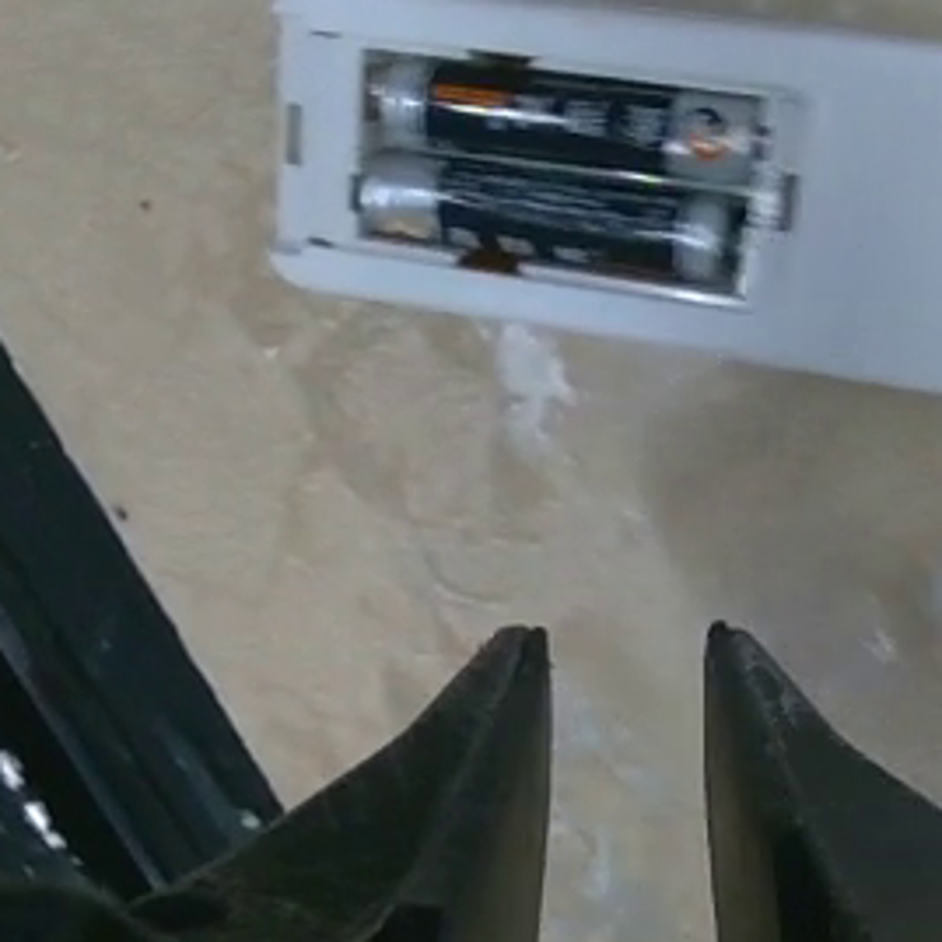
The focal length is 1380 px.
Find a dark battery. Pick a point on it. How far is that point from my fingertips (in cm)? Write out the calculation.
Where the fingertips would meet: pixel (620, 656), depth ≈ 14.9 cm
Dark battery: pixel (625, 127), depth ≈ 14.6 cm
Forward = object depth − fingertip depth = 14.6 − 14.9 = -0.3 cm
Right of the fingertips ≈ 0.0 cm
Down from the fingertips ≈ -5.6 cm
Distance = √(forward² + right² + down²) = √((-0.3)² + 0.0² + (-5.6)²) = 5.6 cm
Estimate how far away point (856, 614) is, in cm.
17.9
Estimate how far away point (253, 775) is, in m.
0.22
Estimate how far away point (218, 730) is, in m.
0.21
